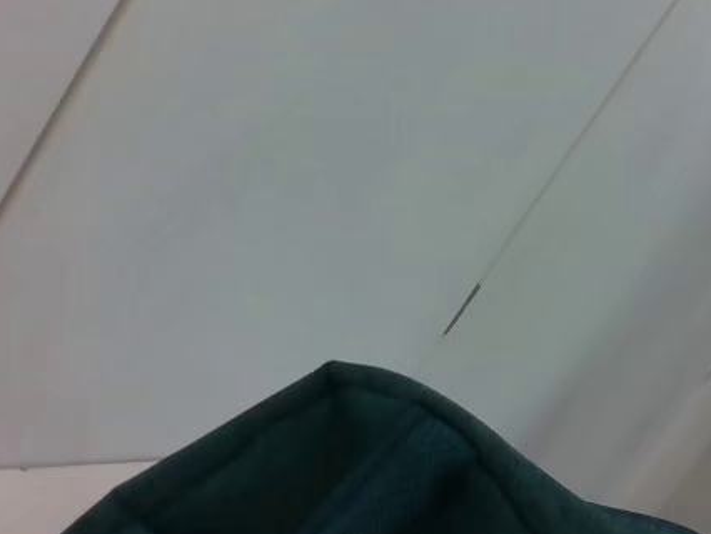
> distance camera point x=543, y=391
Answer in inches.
36.3 in
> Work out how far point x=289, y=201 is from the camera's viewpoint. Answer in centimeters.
49.2 cm
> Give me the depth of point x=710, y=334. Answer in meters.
1.239 m
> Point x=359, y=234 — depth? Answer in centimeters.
55.2 cm
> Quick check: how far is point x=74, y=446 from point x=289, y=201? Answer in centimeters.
15.4 cm
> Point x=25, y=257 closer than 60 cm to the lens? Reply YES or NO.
YES
